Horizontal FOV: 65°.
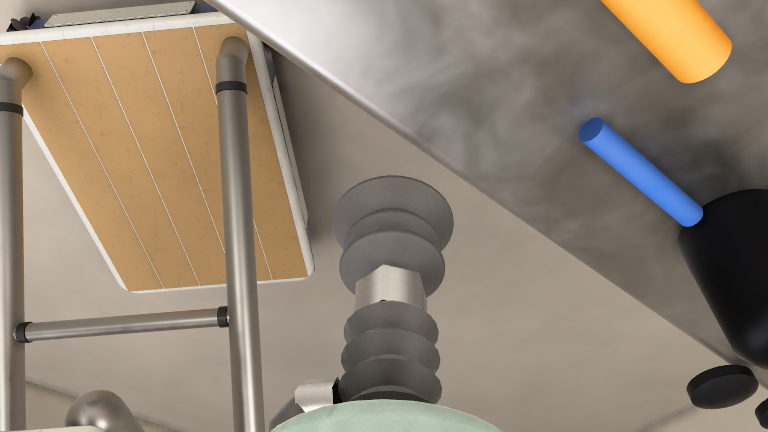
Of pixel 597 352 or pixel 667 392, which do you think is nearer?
pixel 597 352

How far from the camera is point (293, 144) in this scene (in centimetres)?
146.9

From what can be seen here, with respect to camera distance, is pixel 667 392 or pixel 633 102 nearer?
pixel 633 102

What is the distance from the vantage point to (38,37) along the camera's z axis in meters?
1.121

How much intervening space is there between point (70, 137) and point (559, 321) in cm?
150.1

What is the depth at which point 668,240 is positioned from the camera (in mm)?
515

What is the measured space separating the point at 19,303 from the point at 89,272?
2.339ft

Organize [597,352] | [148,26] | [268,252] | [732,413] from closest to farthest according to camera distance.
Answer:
[148,26] < [268,252] < [597,352] < [732,413]

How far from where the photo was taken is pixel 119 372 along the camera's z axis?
2.088 m

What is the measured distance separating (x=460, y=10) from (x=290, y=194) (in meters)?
1.056

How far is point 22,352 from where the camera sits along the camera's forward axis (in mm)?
1063

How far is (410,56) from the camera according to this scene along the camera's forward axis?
1.289ft

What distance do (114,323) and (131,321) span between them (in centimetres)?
3.0

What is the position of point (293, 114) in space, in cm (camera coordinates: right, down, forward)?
(-21.1, -23.6, 141.2)

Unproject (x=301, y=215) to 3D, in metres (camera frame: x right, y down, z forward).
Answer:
(-0.197, -0.001, 1.449)

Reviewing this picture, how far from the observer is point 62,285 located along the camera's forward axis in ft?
5.847

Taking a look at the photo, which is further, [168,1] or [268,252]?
[268,252]

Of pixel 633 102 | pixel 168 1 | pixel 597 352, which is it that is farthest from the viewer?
pixel 597 352

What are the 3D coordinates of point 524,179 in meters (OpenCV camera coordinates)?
(0.108, -0.028, 0.465)

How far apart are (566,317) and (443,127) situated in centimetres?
166.7

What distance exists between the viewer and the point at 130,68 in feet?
3.828

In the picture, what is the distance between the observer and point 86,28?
111.5 cm

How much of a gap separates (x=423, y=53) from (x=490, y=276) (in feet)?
4.849
